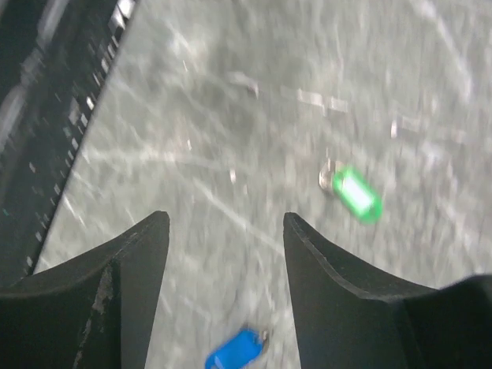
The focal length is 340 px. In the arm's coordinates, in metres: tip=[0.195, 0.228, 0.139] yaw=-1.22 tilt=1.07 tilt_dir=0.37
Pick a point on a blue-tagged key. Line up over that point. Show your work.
Blue-tagged key: pixel (240, 351)
Where the gripper would land: (233, 233)
Offset right in the image ≈ 0.006 m
Offset up in the image ≈ -0.088 m
Image right, in the arm's axes = (cos(yaw), sin(yaw)) = (cos(-1.22), sin(-1.22)) = (0.344, -0.939)
Image up, in the arm's axes = (-sin(yaw), cos(yaw)) = (0.939, 0.344)
Move = offset right * image right + offset up * image up = 0.006 * (0.344, -0.939) + (-0.088) * (0.939, 0.344) = (-0.081, -0.036) m
New position = tip + move = (0.195, 0.228) + (-0.081, -0.036) = (0.114, 0.192) m
Distance to move = sqrt((-0.081)^2 + (-0.036)^2) = 0.089 m
Lined up before the move (within 0.02 m)? 0.089 >= 0.02, so no
